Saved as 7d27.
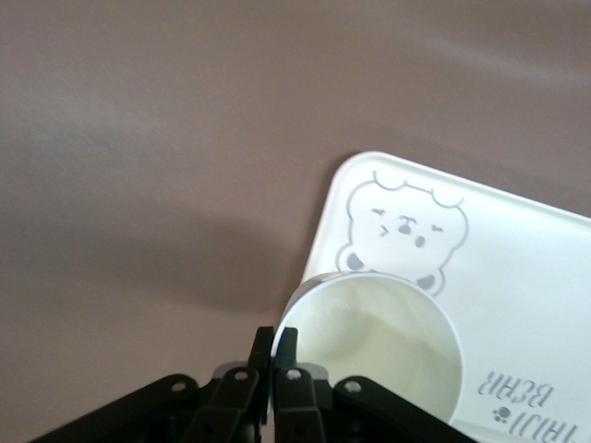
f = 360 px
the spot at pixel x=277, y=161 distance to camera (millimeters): 282
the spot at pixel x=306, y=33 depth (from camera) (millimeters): 272
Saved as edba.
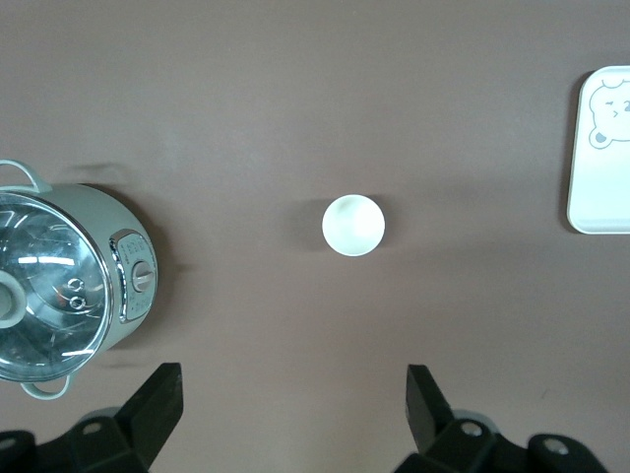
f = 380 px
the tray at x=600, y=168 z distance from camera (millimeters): 523
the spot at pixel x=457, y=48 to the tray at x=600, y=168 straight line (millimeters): 258
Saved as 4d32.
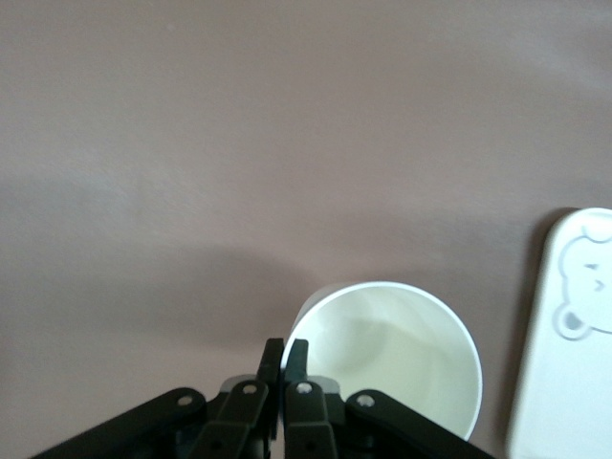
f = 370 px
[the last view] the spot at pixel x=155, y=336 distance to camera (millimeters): 277
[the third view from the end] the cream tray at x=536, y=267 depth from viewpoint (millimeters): 301
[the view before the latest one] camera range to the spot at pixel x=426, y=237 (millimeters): 557
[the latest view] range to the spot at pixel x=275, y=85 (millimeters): 270
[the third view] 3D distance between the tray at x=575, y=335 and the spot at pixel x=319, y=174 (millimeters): 235
